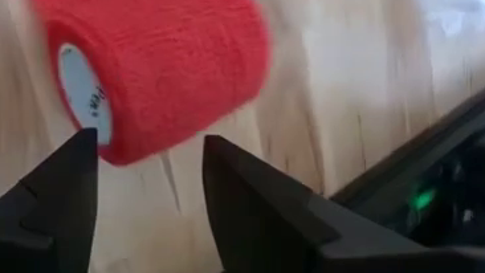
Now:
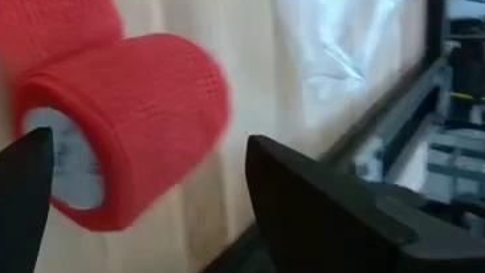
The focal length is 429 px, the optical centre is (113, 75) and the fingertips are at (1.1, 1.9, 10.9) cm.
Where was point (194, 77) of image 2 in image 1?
[224, 18]
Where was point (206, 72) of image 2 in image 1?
[242, 14]
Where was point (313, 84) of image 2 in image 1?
[436, 18]
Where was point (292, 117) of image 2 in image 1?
[412, 55]
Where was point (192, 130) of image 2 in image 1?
[217, 74]
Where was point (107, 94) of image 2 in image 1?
[121, 34]
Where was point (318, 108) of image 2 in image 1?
[448, 45]
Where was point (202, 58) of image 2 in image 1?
[239, 0]
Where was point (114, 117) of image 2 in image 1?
[126, 56]
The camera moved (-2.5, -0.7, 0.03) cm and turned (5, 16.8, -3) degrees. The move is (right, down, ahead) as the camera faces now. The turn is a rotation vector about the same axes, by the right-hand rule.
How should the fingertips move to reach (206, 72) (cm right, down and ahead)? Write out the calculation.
Same point in image 1: (242, 14)
Lens distortion: small
With the camera's turn undone = (242, 14) rotated by (-5, -16.8, 3) degrees = (114, 57)
Disparity in x = 114 - 206 = -92 px
Pixels from centre = 114 - 113 = 1 px
Depth = (focal length · move right - pixels from centre · move ahead) / disparity = (429 · (-2.5) - 1 · 0.03) / (-92) = (-1072.5 - 0.03) / (-92) = -1072.53 / (-92) = 11.7 cm
Right of the camera = (x - centre x) · depth / focal length = (206 - 113) · 11.7 / 429 = 2.5 cm
Down from the camera = (y - centre y) · depth / focal length = (72 - 75) · 11.7 / 429 = -0.1 cm
Offset = (right, down, depth) - fingertips = (2.5, -0.1, 11.7) - (1.1, 1.9, 10.9) = (1.4, -2.0, 0.8) cm
Between the fingers? maybe
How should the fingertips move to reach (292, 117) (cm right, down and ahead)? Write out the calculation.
Same point in image 1: (412, 55)
Lens distortion: small
With the camera's turn undone = (412, 55) rotated by (-5, -16.8, 3) degrees = (253, 103)
Disparity in x = 253 - 292 = -39 px
Pixels from centre = 253 - 113 = 140 px
Depth = (focal length · move right - pixels from centre · move ahead) / disparity = (429 · (-2.5) - 140 · 0.03) / (-39) = (-1072.5 - 4.2) / (-39) = -1076.7 / (-39) = 27.6 cm
Right of the camera = (x - centre x) · depth / focal length = (292 - 113) · 27.6 / 429 = 11.5 cm
Down from the camera = (y - centre y) · depth / focal length = (117 - 75) · 27.6 / 429 = 2.7 cm
Offset = (right, down, depth) - fingertips = (11.5, 2.7, 27.6) - (1.1, 1.9, 10.9) = (10.4, 0.8, 16.7) cm
Between the fingers? no
